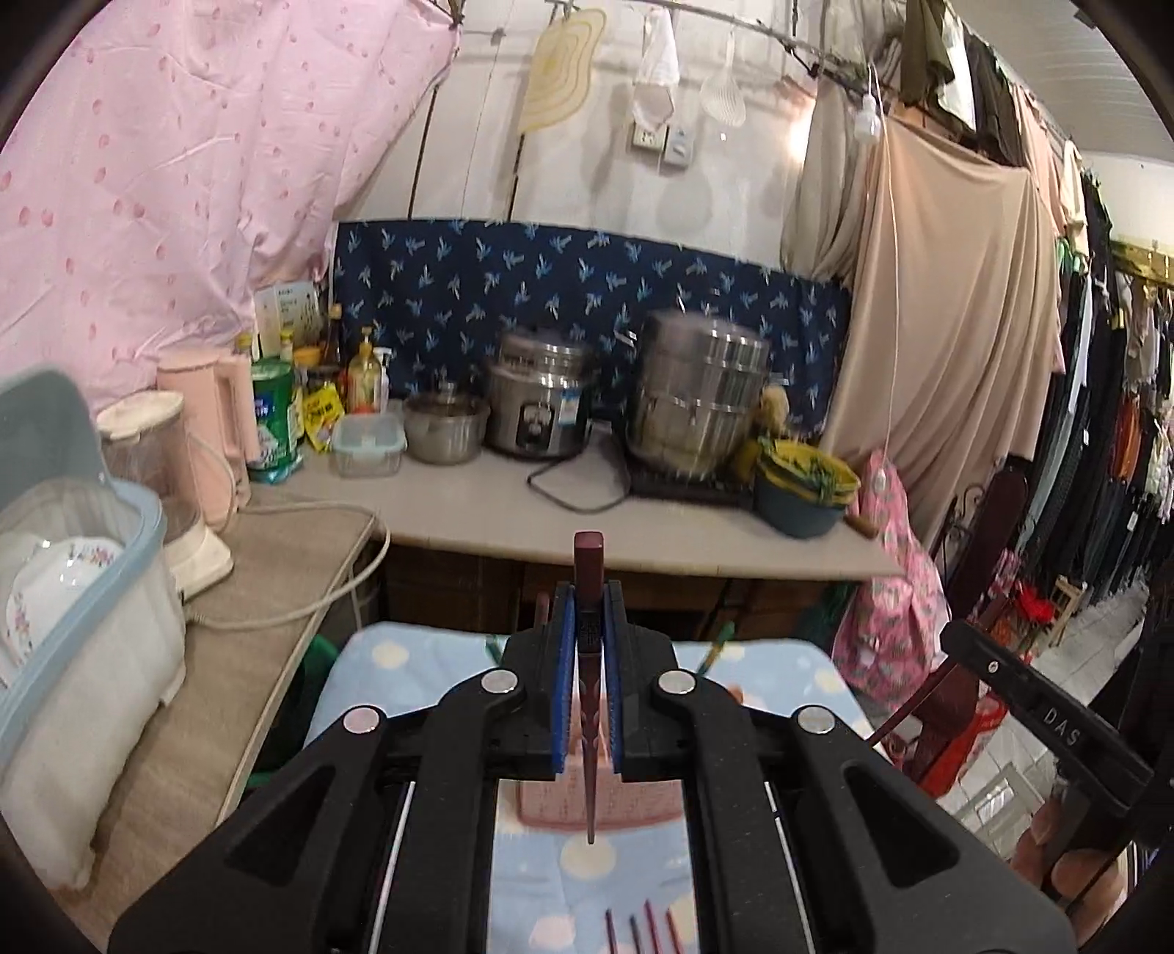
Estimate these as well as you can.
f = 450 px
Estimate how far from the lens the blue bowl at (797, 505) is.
83.3 centimetres
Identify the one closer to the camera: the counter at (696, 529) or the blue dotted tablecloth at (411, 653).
the blue dotted tablecloth
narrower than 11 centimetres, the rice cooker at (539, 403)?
no
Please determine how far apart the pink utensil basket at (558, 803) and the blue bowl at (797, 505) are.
72.2 centimetres
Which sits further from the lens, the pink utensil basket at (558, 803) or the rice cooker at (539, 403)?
the rice cooker
